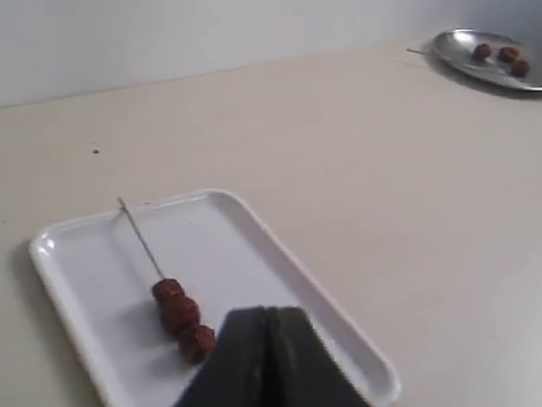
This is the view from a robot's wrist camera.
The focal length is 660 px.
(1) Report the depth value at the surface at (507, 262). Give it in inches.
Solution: 24.4 inches
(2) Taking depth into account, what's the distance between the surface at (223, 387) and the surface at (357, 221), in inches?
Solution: 21.7 inches
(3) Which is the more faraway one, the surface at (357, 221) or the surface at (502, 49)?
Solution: the surface at (502, 49)
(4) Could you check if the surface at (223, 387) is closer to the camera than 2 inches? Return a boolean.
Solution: false
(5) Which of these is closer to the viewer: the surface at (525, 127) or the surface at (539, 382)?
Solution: the surface at (539, 382)
